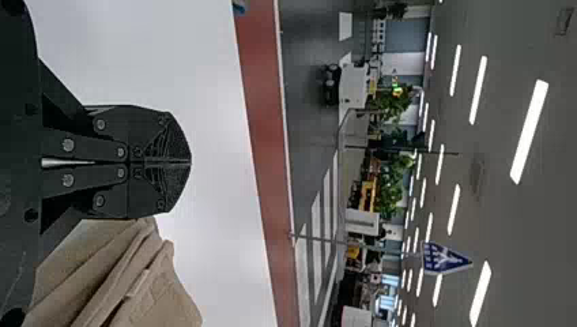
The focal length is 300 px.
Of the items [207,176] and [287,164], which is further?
[287,164]

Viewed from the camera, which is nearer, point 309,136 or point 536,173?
point 536,173

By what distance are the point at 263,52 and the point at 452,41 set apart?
296.17 inches

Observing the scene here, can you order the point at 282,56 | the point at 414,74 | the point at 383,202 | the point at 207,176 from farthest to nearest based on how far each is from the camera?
the point at 414,74, the point at 383,202, the point at 282,56, the point at 207,176

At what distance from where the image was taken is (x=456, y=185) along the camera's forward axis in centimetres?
650.4

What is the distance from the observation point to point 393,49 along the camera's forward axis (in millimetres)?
13155

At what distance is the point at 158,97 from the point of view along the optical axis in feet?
1.147

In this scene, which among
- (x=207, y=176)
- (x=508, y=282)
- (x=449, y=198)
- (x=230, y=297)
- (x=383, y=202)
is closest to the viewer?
(x=207, y=176)

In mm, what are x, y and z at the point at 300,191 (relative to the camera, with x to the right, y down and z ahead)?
(159, 407, 4127)

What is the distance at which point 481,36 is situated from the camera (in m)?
5.674

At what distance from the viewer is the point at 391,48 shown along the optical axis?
13165 mm

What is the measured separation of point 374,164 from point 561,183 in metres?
9.968

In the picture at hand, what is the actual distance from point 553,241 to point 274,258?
284.3 cm

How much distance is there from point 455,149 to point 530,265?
13.439ft

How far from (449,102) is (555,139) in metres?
5.298

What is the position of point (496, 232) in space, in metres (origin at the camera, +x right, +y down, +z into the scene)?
(3.000, 1.013, 4.223)

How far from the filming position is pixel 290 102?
11.463 feet

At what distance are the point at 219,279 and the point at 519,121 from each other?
457.0 cm

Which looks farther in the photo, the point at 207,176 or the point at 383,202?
the point at 383,202

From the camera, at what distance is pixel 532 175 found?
3342 millimetres

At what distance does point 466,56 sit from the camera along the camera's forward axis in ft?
21.776

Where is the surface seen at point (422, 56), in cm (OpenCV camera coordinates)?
(585.6, -462.6, 1281.8)

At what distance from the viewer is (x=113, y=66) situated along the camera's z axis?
28.9cm
